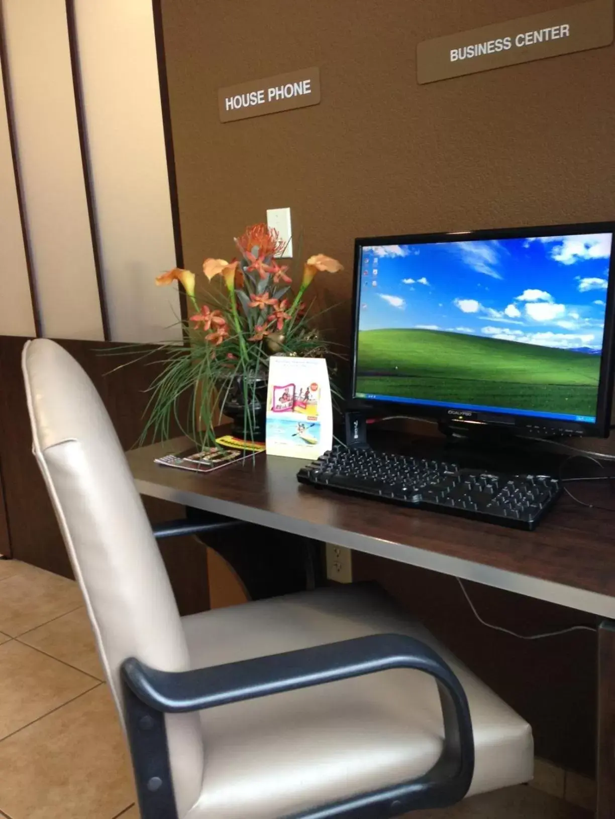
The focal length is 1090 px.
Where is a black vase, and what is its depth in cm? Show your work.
Pixel: (247, 407)
Opposite edges: (247, 378), (248, 440)
Span in pixels = √((248 - 247)² + (440 - 378)²) = 62 px
Physical span ≈ 12.6 cm
Distance from the camera = focal length × physical span / span in pixels = 1090 × 12.6 / 62 = 221.5 cm
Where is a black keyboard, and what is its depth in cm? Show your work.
Pixel: (434, 485)
Opposite edges: (299, 470), (552, 505)
Span in pixels = √((552 - 299)² + (505 - 470)²) = 255 px
Physical span ≈ 42.3 cm
Distance from the camera = focal length × physical span / span in pixels = 1090 × 42.3 / 255 = 180.8 cm
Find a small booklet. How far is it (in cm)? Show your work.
Pixel: (207, 458)
Opposite edges: (155, 462), (263, 450)
Span in pixels = √((263 - 155)² + (462 - 450)²) = 109 px
Physical span ≈ 21.1 cm
Distance from the camera = focal length × physical span / span in pixels = 1090 × 21.1 / 109 = 211.0 cm
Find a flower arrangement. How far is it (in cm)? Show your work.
Pixel: (234, 338)
Opposite edges: (167, 436), (284, 243)
Span in pixels = √((284 - 167)² + (436 - 243)²) = 226 px
Physical span ≈ 45.2 cm
Distance from the camera = focal length × physical span / span in pixels = 1090 × 45.2 / 226 = 218.0 cm
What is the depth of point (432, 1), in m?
2.112
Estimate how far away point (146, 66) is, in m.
2.665
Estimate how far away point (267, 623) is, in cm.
190.7
